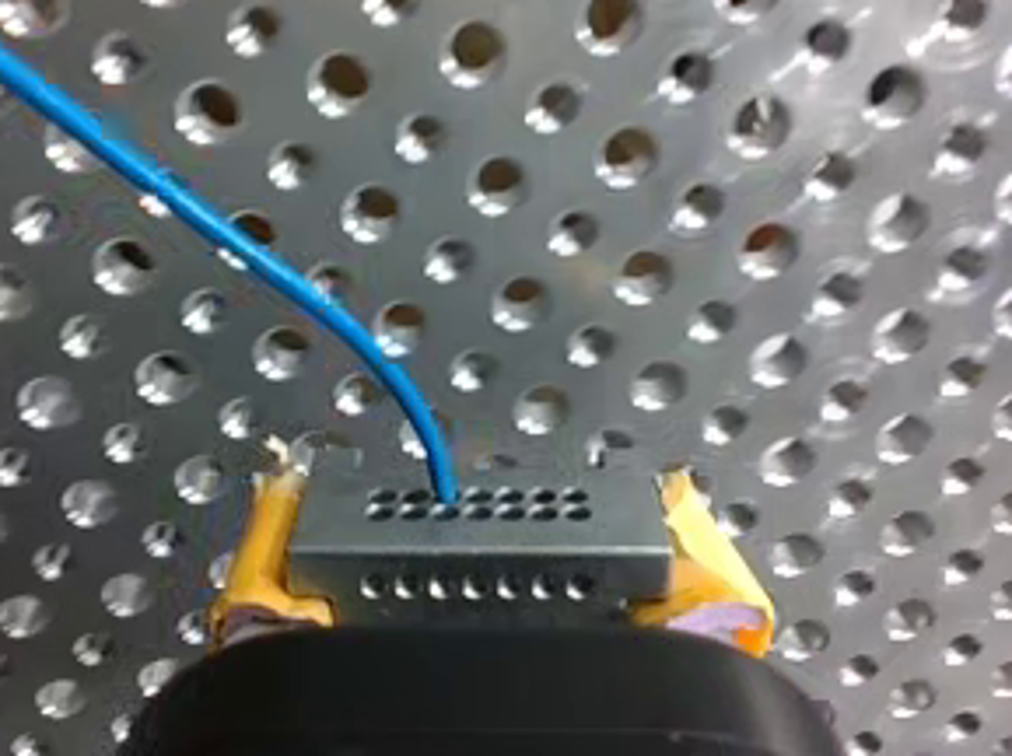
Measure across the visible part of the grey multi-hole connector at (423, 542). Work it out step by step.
Physical size ≈ 4.1 cm
Endpoints: (292, 542), (667, 542)
Size in the image = 667 − 292 = 375 px
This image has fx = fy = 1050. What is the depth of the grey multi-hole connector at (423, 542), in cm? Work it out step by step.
Distance from the camera = focal length × physical size / size in the image = 1050 × 4.1 / 375 = 11.5 cm
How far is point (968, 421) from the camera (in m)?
0.184
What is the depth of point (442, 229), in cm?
16.6
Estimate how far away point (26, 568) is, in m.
0.190
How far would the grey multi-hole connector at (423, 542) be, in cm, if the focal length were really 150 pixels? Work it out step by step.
Distance from the camera = focal length × physical size / size in the image = 150 × 4.1 / 375 = 1.6 cm
